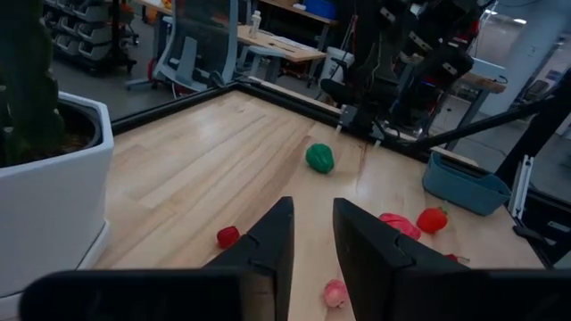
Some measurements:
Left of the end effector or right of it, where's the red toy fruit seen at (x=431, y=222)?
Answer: right
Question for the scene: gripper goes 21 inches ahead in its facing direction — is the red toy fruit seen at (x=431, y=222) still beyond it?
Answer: no
